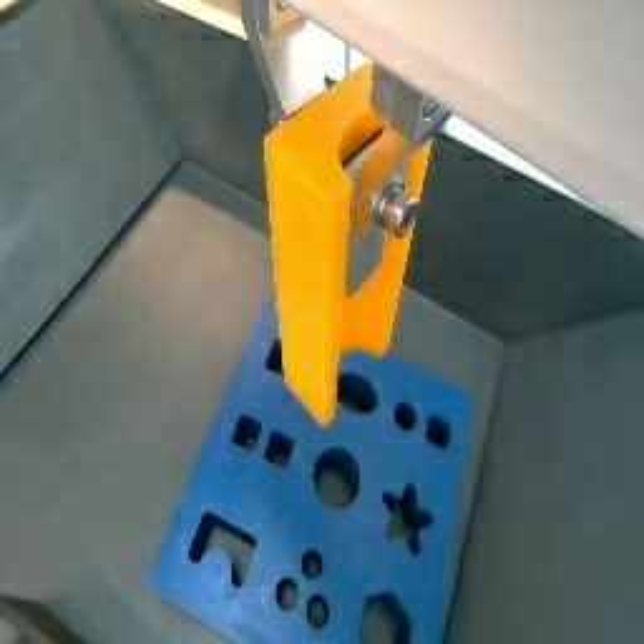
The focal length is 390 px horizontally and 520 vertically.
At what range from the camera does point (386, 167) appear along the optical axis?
11.6 centimetres

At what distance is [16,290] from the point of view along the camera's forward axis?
1.426ft

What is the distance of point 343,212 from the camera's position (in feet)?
0.37

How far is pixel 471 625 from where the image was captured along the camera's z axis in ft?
1.10

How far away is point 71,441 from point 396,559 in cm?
33.4

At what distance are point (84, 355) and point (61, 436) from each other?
0.07 m

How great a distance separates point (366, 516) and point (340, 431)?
6.2 cm

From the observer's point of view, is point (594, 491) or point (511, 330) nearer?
point (594, 491)

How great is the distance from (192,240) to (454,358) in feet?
1.15

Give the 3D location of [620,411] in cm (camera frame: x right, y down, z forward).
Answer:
(27.3, 6.0, 34.7)

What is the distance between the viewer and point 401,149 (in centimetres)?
11.4

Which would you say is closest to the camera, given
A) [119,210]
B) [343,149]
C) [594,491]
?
[343,149]

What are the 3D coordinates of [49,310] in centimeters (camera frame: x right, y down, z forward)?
(-31.0, -1.0, 45.4)

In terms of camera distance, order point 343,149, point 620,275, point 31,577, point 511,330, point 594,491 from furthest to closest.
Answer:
point 511,330
point 620,275
point 31,577
point 594,491
point 343,149

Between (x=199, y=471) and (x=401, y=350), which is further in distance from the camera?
(x=401, y=350)

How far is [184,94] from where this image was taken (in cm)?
51.4

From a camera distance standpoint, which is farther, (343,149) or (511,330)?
(511,330)

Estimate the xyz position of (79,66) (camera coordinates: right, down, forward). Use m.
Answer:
(-0.293, -0.239, 0.484)

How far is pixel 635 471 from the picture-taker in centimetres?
31.5

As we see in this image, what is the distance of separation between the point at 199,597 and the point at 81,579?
0.423ft

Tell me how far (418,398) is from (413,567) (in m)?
0.12

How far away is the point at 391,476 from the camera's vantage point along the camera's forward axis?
358 mm

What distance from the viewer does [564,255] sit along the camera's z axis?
1.292 feet
